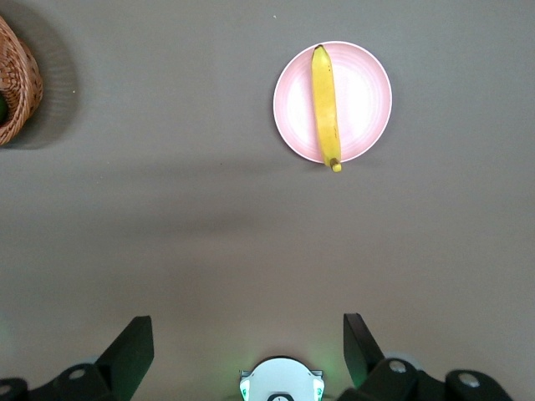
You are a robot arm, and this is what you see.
Prompt: How far is the banana located at (322, 66) beyond where the jaws currently end, along the gripper axis? Reply in plain English.
Response: Roughly 37.1 centimetres.

Prompt: Where does the banana located at (322, 66) sit, left or right, with respect to the gripper? Reply in plain English.
Response: I'd say right.

